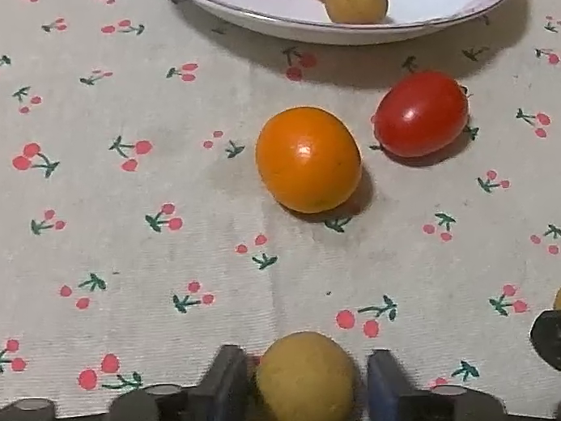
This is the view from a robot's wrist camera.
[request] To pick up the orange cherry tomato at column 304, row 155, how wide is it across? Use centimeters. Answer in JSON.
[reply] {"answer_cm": 3.2}
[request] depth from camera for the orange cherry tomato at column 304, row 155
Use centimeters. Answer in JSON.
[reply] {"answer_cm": 18.7}
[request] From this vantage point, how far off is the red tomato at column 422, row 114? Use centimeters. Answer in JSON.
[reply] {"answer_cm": 20.7}
